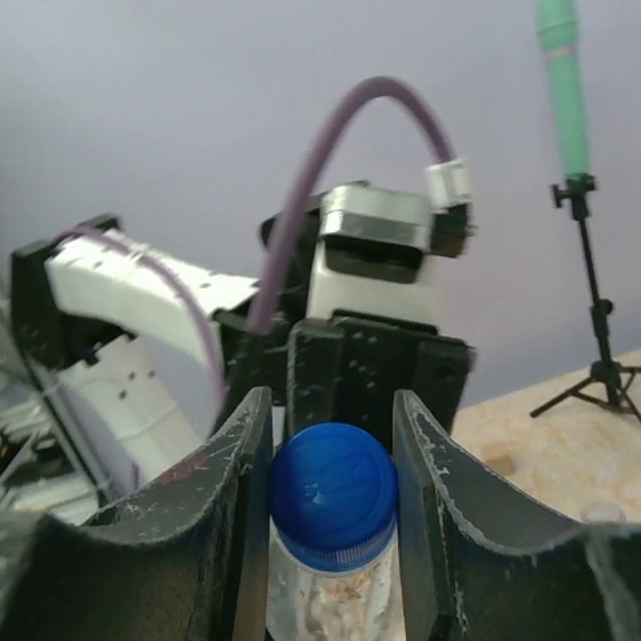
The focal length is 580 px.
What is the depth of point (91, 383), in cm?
51.7
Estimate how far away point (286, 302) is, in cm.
34.5
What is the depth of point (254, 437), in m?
0.108
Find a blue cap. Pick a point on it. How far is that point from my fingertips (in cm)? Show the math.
Where the fingertips would meet: at (340, 404), depth ≈ 14.9 cm
Blue cap: at (333, 481), depth ≈ 12.4 cm
Ahead = object depth − fingertip depth = 12.4 − 14.9 = -2.5 cm
Right of the fingertips ≈ -0.1 cm
Down from the fingertips ≈ 1.3 cm
Total distance = √(ahead² + right² + down²) = √((-2.5)² + (-0.1)² + 1.3²) = 2.8 cm
